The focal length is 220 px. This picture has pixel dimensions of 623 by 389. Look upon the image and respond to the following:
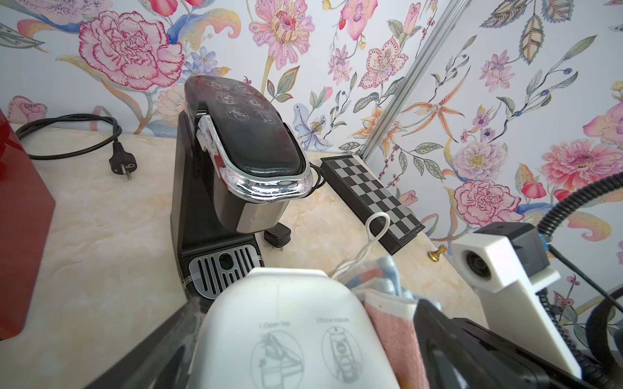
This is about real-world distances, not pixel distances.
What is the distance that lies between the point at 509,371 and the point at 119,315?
360 millimetres

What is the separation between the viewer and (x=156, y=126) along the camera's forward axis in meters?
0.516

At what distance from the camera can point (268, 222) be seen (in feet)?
0.752

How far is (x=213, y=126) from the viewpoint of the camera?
201 millimetres

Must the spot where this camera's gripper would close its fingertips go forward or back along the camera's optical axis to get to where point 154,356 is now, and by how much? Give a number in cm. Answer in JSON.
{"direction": "back", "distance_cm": 2.9}

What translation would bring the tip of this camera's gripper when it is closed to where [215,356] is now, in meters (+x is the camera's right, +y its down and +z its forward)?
(-0.033, 0.005, -0.018)

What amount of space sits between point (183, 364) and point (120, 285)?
286 millimetres

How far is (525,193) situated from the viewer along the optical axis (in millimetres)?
543

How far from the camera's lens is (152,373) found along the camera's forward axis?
0.215ft

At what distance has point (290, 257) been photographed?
41.5 centimetres

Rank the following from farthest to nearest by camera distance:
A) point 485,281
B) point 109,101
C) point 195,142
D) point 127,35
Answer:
point 109,101 → point 127,35 → point 195,142 → point 485,281

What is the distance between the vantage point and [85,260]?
0.938 ft

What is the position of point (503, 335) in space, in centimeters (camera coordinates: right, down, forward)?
(14.8, 10.4, 16.5)

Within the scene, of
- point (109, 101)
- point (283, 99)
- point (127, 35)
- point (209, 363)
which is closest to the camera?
point (209, 363)

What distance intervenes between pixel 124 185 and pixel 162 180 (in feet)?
0.192

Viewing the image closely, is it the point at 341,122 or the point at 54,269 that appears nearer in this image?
the point at 54,269

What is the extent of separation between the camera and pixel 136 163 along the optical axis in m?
0.398

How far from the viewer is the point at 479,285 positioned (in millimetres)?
152

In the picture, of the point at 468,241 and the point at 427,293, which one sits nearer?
the point at 468,241

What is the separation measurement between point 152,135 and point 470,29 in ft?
2.976

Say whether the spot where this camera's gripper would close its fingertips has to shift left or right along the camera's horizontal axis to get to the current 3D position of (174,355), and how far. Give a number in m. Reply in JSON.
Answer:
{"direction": "left", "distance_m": 0.048}

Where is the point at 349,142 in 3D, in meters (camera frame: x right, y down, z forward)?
(0.161, -0.174, 0.862)

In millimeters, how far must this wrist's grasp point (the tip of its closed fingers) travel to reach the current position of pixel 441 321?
51

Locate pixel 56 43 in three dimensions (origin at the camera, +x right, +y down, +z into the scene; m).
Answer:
(-0.420, -0.227, 0.363)

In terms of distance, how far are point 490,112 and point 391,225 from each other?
16.03 inches

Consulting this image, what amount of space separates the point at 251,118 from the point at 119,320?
274mm

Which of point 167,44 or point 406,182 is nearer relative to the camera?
point 167,44
